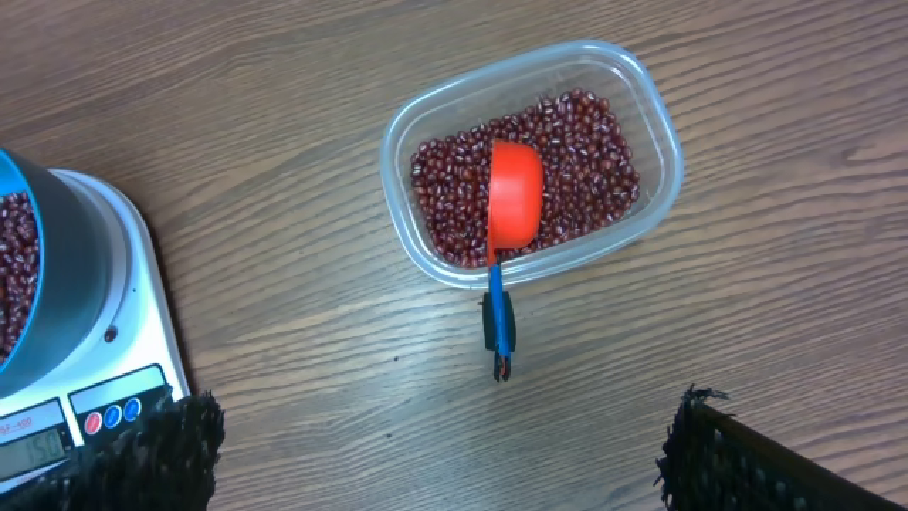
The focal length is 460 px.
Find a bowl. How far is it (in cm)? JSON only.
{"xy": [593, 66], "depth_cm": 26.6}
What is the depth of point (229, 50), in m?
0.354
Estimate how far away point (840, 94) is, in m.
0.317
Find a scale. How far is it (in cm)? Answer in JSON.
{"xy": [71, 412], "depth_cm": 30.6}
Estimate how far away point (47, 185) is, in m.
0.253
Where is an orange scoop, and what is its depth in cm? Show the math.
Pixel: (515, 182)
Endpoints: (512, 247), (518, 144)
Size in the image = sqrt((518 - 512)**2 + (247 - 144)**2) = 103 px
Physical size ~ 5.8 cm
Distance = focal length * physical size / size in the image = 460 * 5.8 / 103 = 25.9 cm
